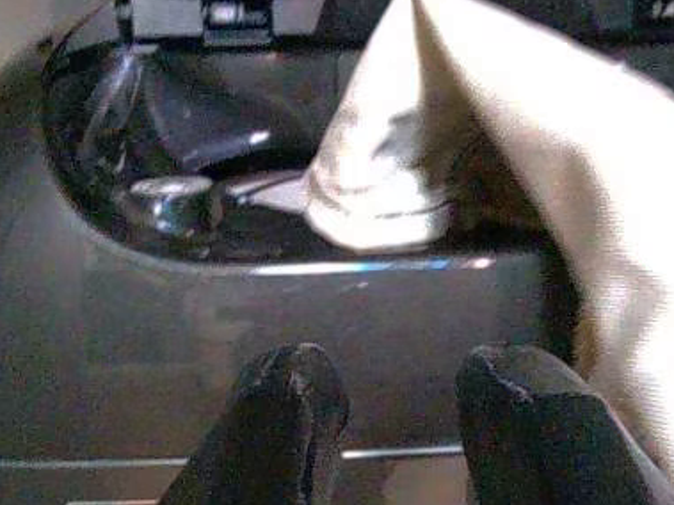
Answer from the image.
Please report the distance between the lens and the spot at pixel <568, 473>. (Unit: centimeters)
6cm
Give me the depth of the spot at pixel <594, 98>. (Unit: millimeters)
147mm
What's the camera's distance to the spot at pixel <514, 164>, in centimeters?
17cm
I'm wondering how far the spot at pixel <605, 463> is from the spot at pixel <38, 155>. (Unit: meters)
0.17m
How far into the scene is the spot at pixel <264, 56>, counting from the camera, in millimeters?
427mm
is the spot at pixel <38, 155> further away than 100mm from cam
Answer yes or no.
yes
